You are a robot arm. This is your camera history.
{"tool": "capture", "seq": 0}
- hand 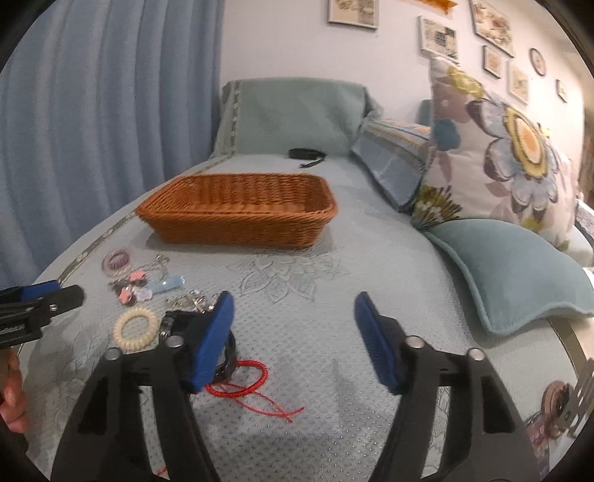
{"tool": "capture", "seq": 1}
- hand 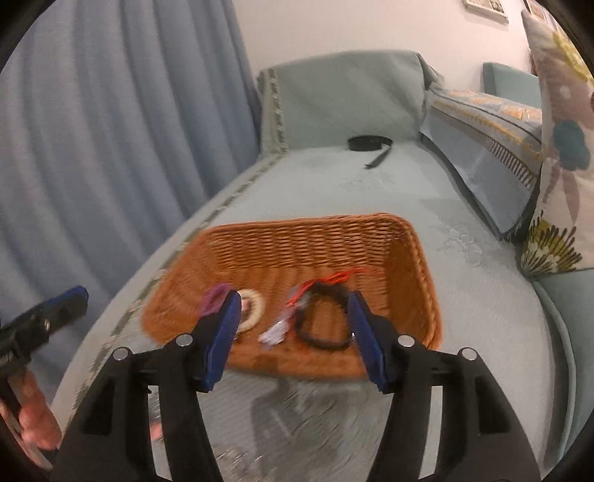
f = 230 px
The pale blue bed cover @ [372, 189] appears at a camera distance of 479 mm.
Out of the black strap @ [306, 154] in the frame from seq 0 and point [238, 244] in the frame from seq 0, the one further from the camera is the black strap @ [306, 154] in the frame from seq 0.
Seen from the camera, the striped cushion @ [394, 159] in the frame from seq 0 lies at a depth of 597 mm.
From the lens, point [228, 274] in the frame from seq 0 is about 266 mm away.
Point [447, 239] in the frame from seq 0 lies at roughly 339 mm from the camera.
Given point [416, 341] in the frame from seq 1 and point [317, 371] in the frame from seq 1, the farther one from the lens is point [317, 371] in the frame from seq 1.
